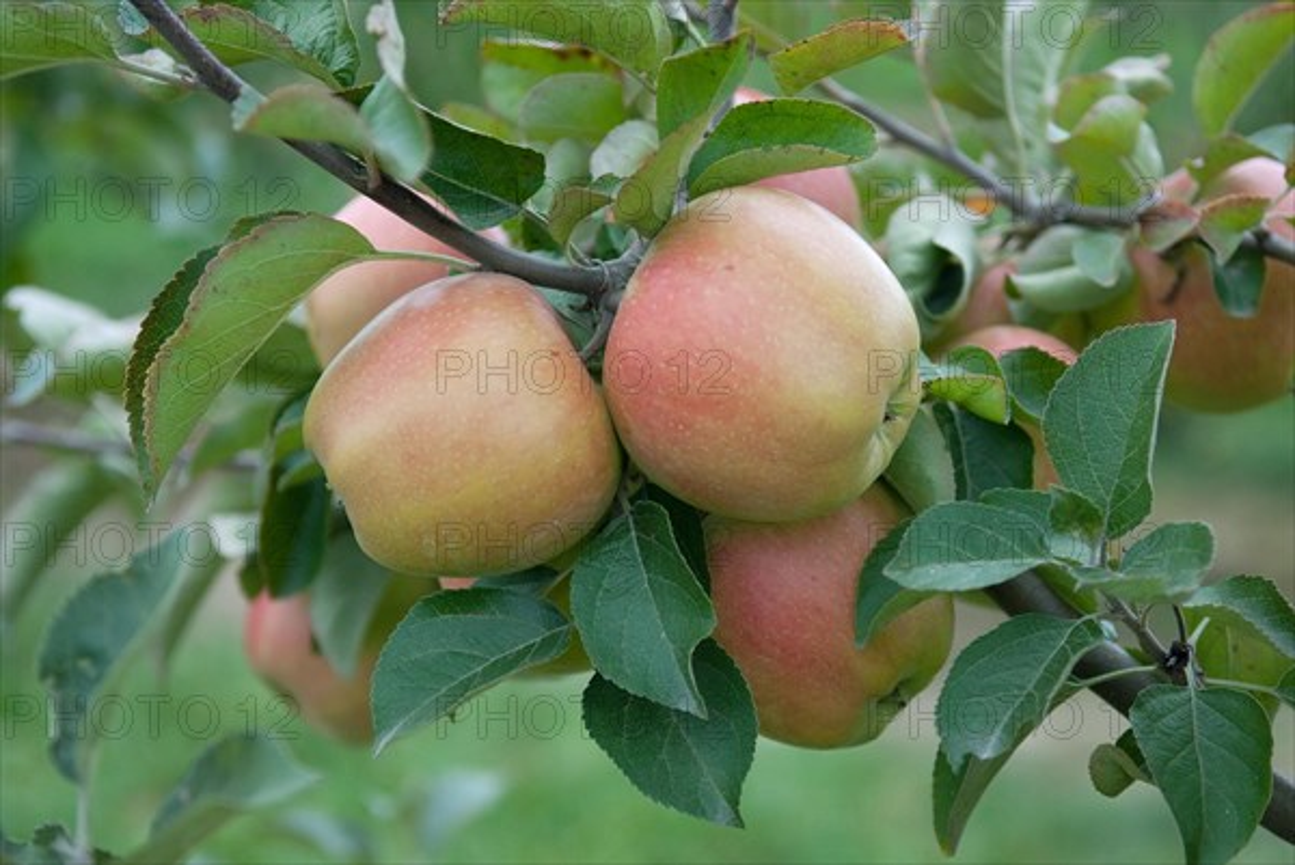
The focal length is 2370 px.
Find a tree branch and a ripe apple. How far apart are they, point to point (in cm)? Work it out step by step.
Tree branch: at (1125, 684), depth ≈ 57.1 cm
Ripe apple: at (762, 359), depth ≈ 53.0 cm
Difference across the image ≈ 11.8 cm
Depth difference = 57.1 - 53.0 = 4.1 cm
Distance = sqrt(difference across the image^2 + depth difference^2) = sqrt(11.8^2 + 4.1^2) = 12.5 cm
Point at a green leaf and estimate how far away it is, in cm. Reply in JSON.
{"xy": [221, 324], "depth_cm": 52.6}
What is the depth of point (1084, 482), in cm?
55.0
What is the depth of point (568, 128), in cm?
63.6
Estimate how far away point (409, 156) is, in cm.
48.0
